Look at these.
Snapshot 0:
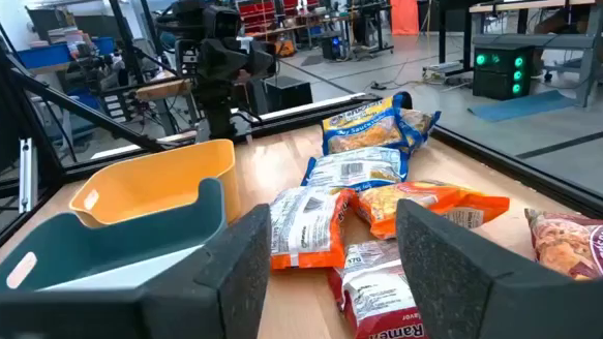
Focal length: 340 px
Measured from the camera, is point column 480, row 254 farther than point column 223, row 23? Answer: No
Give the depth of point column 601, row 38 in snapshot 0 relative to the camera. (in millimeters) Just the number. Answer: 2618
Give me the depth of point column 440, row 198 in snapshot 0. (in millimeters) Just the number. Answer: 301
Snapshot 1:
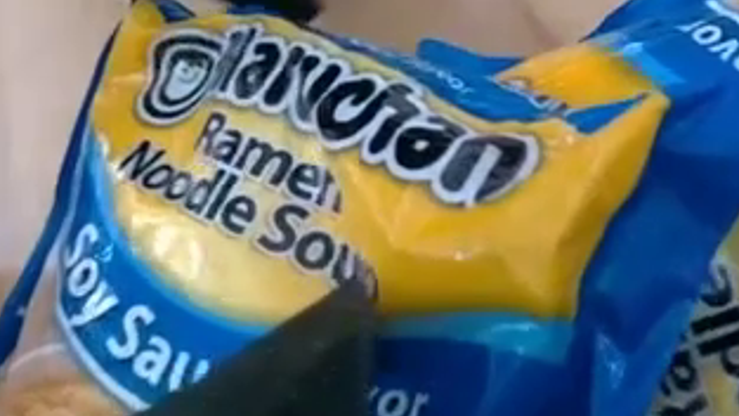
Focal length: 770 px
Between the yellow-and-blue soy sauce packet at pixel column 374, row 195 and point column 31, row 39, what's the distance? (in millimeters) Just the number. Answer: 179
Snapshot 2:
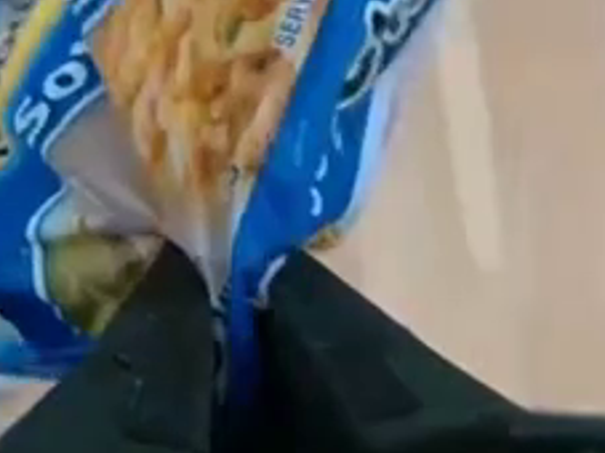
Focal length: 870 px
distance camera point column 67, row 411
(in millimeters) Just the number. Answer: 63
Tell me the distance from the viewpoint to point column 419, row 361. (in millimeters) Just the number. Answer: 75
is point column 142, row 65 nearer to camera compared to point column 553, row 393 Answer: Yes
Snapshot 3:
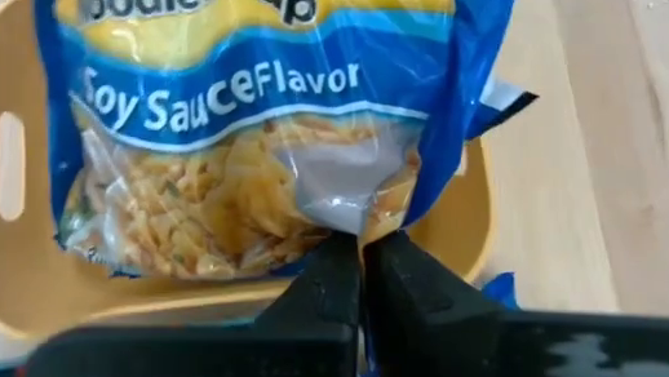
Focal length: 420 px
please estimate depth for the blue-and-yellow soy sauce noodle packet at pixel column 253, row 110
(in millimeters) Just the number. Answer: 91
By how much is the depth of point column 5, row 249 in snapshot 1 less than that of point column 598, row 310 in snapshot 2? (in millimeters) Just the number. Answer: 60
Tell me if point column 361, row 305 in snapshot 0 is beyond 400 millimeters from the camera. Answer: No
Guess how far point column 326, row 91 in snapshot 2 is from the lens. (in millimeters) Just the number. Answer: 85
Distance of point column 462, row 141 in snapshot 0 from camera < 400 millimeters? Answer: No
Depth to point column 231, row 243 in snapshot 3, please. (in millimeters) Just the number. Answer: 101
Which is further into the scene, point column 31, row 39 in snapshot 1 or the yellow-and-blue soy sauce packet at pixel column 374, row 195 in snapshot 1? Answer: point column 31, row 39 in snapshot 1
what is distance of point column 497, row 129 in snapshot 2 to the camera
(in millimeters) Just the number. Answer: 264
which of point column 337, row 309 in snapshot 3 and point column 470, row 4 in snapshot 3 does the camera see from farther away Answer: point column 470, row 4 in snapshot 3
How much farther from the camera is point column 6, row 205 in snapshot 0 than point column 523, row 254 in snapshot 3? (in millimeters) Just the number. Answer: 390
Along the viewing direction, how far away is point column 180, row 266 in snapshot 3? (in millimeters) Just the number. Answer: 102
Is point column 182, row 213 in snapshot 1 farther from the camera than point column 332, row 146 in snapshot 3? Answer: Yes
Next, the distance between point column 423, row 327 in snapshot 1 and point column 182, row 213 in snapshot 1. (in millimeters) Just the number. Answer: 47
